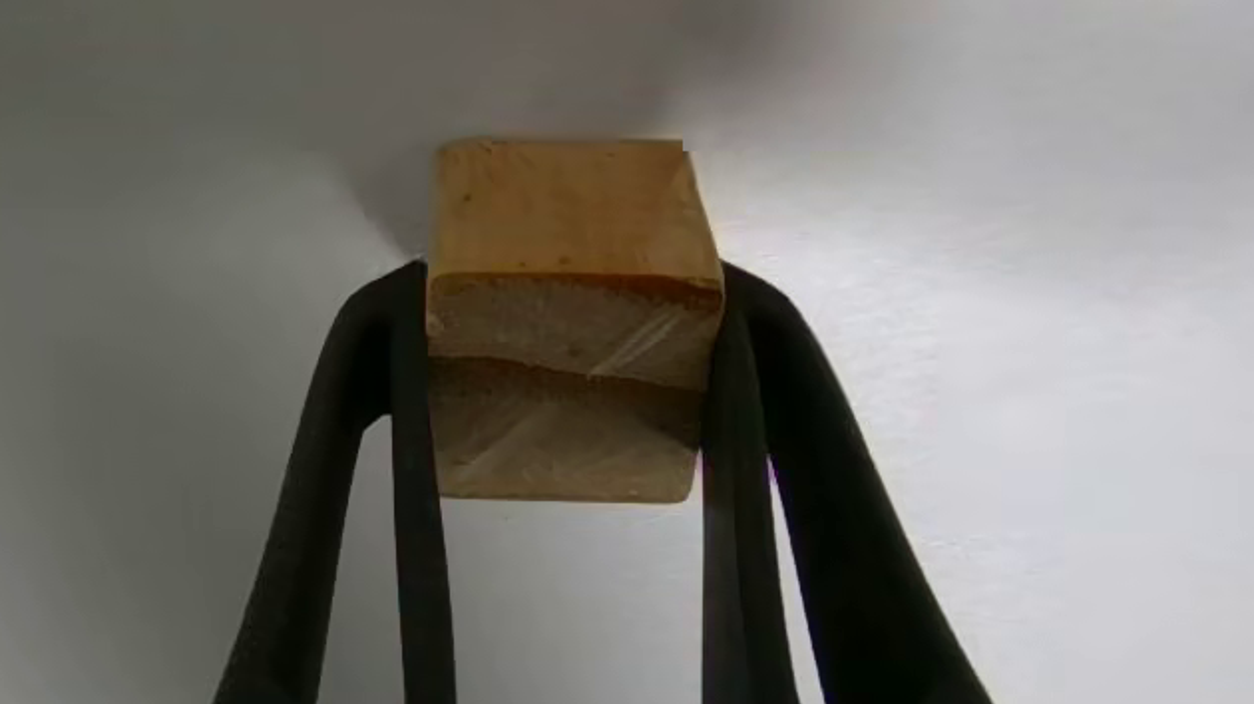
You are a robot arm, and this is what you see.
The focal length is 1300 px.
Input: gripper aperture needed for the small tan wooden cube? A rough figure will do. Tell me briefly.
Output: roughly 1 inch
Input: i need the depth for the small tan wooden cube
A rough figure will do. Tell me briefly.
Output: The small tan wooden cube sits about 5 inches away.
